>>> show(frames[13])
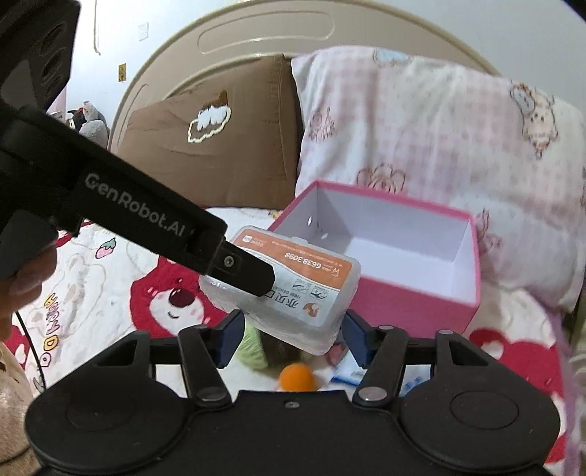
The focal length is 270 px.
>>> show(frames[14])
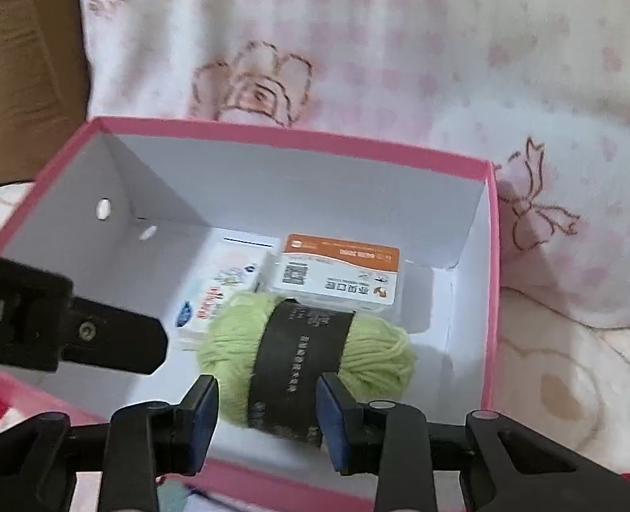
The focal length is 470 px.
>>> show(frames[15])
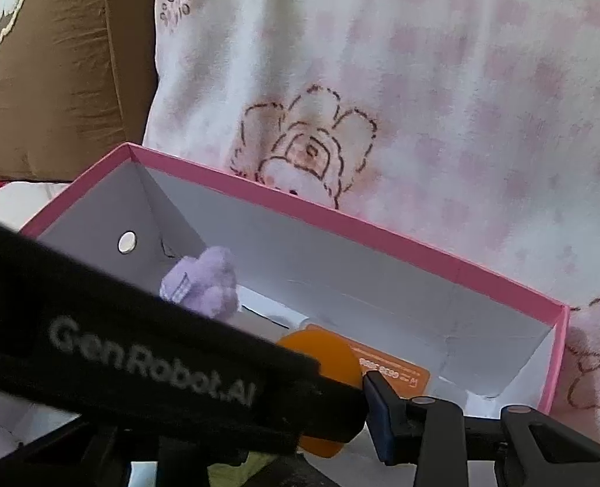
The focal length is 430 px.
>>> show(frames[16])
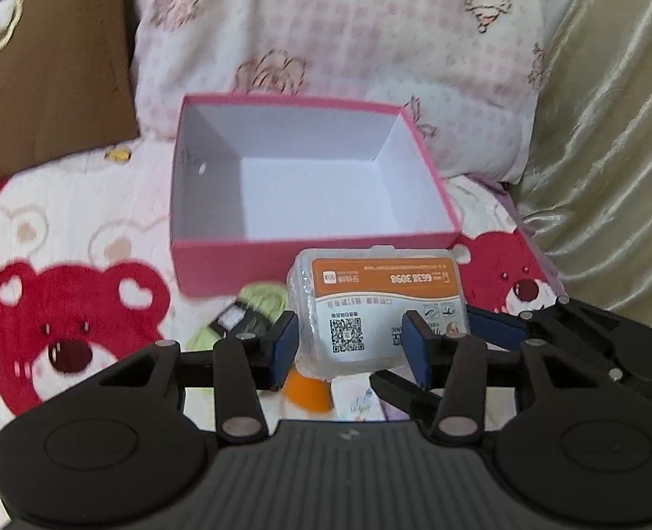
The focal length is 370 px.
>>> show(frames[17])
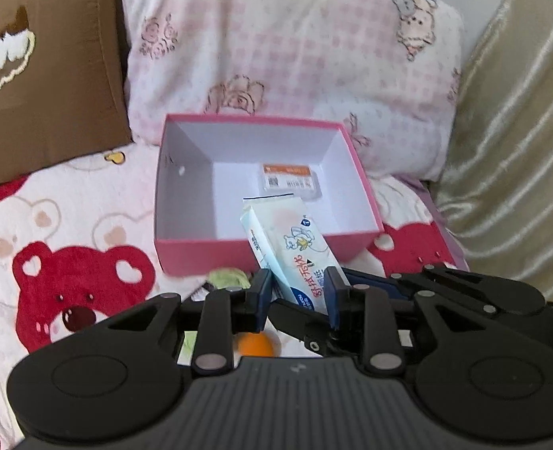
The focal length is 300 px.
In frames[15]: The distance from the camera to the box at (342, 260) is 22.7 centimetres.
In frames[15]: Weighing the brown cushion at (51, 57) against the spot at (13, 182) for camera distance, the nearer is the brown cushion at (51, 57).
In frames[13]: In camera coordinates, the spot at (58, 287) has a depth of 41.2 centimetres.
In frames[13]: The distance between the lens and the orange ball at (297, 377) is 27.4 centimetres.
